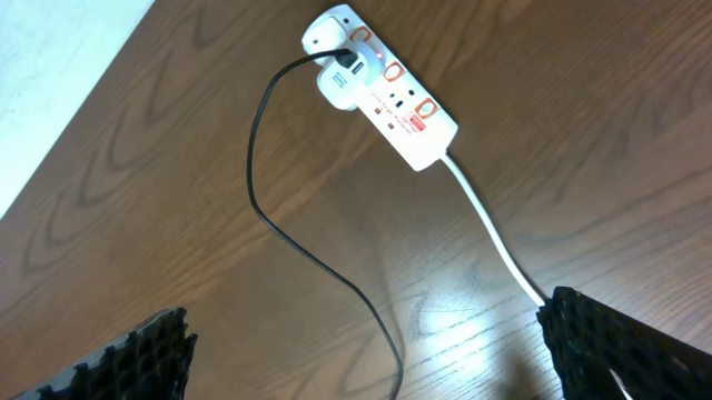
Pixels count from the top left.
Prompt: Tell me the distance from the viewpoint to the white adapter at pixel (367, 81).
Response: 15 in.

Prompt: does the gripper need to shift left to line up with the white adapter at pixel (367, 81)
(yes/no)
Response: no

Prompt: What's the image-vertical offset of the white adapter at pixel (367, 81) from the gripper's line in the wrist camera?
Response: The white adapter at pixel (367, 81) is 1 in up.

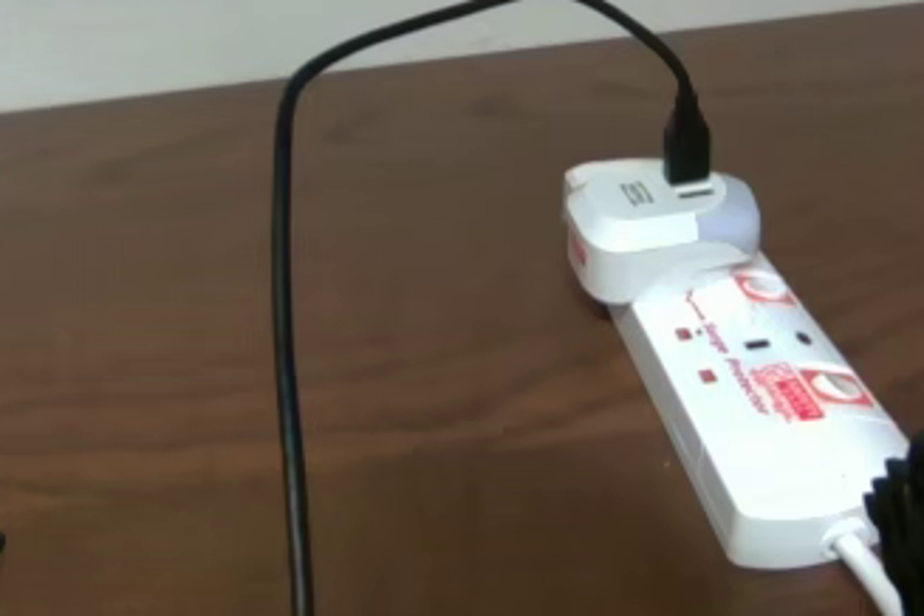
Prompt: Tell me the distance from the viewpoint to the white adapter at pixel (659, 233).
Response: 13 in.

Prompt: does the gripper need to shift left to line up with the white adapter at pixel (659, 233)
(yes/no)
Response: no

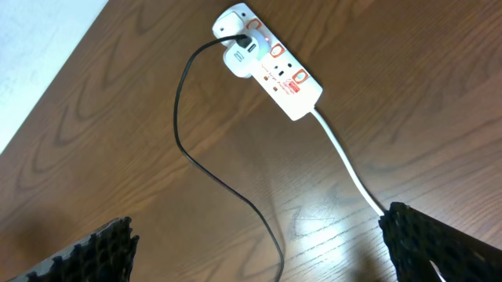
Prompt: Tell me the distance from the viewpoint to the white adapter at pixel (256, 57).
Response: 14 in.

